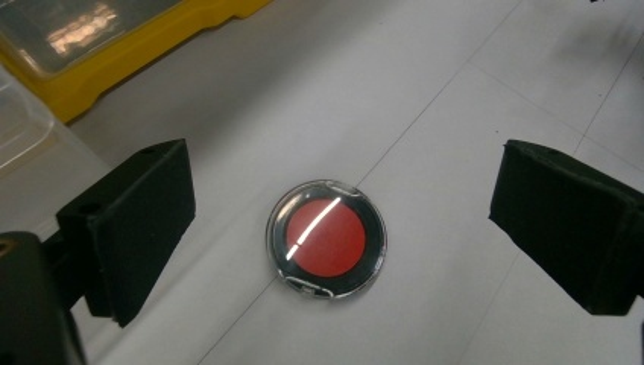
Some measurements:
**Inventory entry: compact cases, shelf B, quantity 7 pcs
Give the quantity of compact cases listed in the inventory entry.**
7 pcs

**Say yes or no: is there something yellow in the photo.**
Yes, at the upper left.

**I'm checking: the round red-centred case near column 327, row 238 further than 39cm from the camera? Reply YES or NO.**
NO

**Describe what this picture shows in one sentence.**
A round clear-lidded case with a red centre lies on a pale surface between two black gripper fingers, with a yellow-edged container and a clear plastic one at the upper left.

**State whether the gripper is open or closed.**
The gripper is open.

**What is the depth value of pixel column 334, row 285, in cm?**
The camera is 15.9cm from pixel column 334, row 285.

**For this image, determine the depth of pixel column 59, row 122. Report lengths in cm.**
Roughly 18.1cm.

